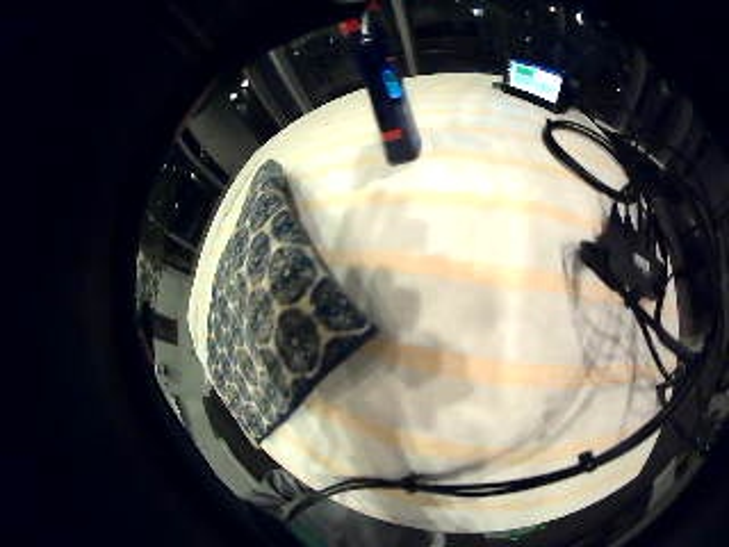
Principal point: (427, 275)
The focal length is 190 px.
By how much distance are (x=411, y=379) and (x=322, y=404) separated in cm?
8.7

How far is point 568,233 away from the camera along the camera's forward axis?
127mm

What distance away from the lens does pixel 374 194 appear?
0.548ft

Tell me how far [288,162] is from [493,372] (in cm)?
43.2

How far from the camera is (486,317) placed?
12.0cm

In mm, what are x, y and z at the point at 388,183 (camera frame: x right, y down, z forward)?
(-39, -92, 169)

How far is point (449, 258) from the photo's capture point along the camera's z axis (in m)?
0.136

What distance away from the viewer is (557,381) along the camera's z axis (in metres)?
0.097

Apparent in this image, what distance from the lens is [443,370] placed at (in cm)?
11.4

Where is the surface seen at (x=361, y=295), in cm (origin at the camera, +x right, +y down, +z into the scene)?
(-5.1, 1.5, 13.9)

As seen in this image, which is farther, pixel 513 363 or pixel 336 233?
pixel 336 233

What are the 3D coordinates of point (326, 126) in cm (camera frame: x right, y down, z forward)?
(-20.5, -30.5, 26.2)

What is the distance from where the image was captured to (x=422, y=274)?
13.6cm

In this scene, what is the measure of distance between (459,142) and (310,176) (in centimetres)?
20.1

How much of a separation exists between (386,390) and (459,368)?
0.179 ft

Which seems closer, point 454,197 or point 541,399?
point 541,399

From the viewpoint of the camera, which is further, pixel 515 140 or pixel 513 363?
pixel 515 140

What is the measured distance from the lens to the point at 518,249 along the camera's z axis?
5.13 inches

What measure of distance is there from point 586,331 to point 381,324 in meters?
0.157

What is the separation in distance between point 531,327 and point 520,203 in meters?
0.102

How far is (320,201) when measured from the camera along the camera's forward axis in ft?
0.593
